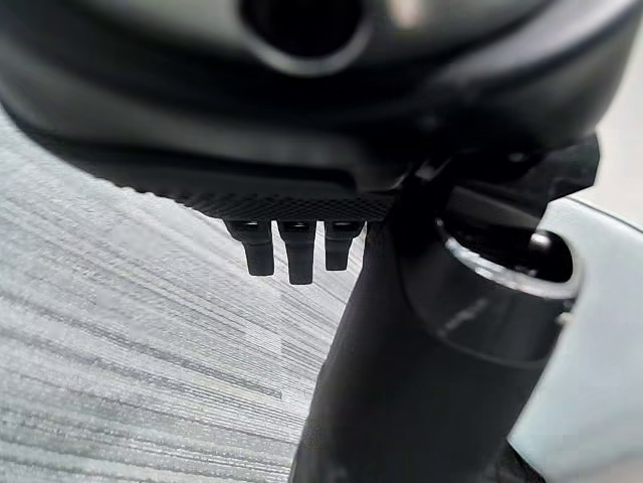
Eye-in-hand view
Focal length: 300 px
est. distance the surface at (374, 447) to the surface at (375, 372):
22 millimetres
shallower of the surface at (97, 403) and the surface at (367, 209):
The surface at (367, 209)
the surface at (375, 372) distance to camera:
73 millimetres
